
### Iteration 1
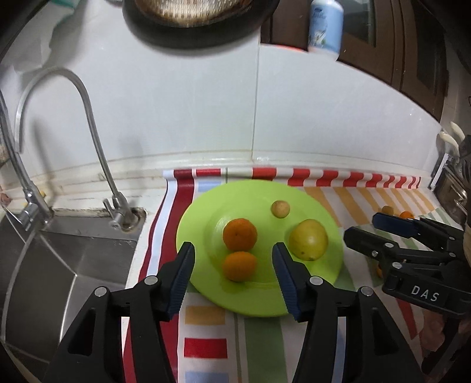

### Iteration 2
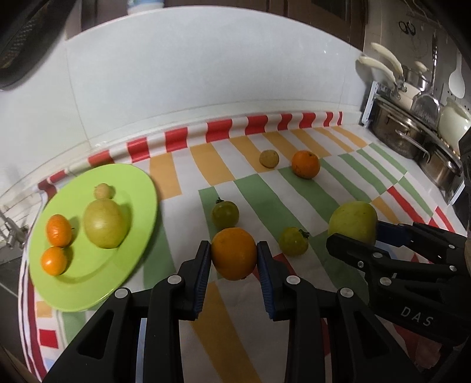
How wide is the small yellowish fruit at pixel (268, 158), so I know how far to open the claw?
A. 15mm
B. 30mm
B
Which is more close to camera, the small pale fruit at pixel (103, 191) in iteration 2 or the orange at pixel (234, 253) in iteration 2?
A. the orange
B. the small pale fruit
A
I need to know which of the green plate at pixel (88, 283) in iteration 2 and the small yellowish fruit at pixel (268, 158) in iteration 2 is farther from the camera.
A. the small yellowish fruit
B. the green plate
A
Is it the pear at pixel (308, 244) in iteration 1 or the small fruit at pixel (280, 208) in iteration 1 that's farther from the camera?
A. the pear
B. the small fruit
B
